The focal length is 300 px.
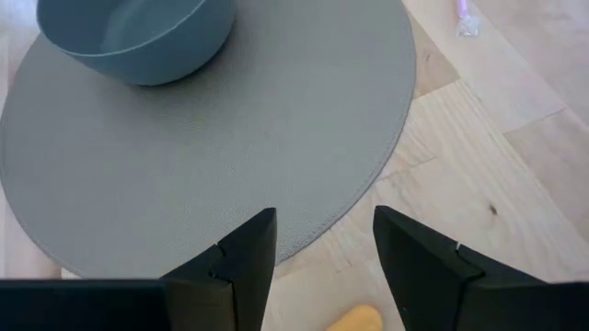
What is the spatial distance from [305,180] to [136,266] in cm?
13.6

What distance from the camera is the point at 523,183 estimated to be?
18.9 cm

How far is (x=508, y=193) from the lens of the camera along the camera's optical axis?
0.619ft

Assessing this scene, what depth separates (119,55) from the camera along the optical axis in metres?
0.208

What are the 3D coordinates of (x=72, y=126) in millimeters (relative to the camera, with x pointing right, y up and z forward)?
(-205, 38, 270)

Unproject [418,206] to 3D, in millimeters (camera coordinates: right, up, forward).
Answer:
(81, -26, 196)

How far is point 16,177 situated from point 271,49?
25.2cm

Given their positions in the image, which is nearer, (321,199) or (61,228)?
(321,199)

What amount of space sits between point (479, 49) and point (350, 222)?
6.66 inches

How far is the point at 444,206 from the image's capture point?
193 millimetres

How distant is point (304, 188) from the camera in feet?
0.696

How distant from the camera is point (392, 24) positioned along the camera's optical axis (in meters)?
0.250

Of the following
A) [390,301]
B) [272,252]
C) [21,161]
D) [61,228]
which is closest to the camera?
[272,252]

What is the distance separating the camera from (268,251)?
0.087 metres

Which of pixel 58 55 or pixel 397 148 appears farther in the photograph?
pixel 58 55

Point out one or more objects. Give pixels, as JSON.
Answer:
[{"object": "orange handle", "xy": [354, 320]}]

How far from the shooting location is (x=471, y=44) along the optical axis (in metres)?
0.231

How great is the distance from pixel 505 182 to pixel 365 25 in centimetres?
16.5
